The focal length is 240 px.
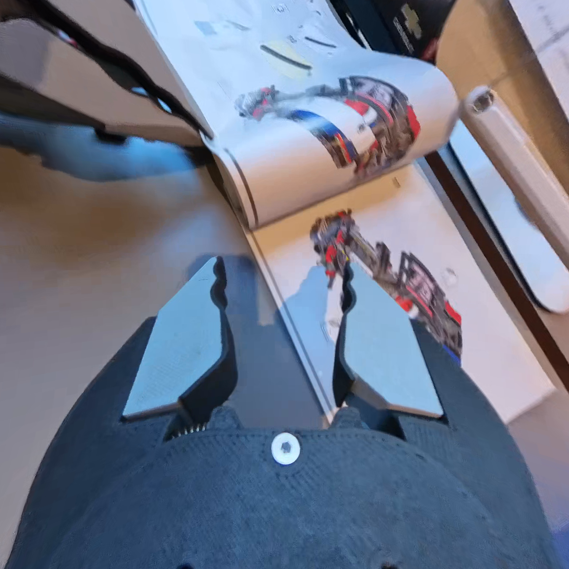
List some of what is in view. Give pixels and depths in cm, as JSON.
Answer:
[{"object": "flat page", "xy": [400, 277], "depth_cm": 20.8}]

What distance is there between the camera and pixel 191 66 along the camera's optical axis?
200 millimetres

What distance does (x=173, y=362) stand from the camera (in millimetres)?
73

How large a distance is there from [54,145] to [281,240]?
18.4 cm

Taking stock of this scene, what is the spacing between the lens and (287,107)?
186 mm

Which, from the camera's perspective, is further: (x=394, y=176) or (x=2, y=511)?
(x=394, y=176)

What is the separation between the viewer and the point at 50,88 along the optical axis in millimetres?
108

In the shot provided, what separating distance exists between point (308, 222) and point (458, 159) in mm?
191

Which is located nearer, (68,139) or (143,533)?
(143,533)

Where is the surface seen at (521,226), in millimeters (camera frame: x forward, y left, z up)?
(250, -249, 61)

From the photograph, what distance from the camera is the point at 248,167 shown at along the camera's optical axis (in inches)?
6.27

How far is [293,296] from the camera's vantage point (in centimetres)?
18.6

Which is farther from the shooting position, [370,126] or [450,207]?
[450,207]

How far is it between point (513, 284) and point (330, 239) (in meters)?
0.194

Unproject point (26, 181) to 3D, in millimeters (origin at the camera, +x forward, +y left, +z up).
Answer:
(170, 184, 73)

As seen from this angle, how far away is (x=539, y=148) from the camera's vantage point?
168 mm

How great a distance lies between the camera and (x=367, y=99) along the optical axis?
0.589 ft

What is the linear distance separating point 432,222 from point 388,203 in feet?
0.157
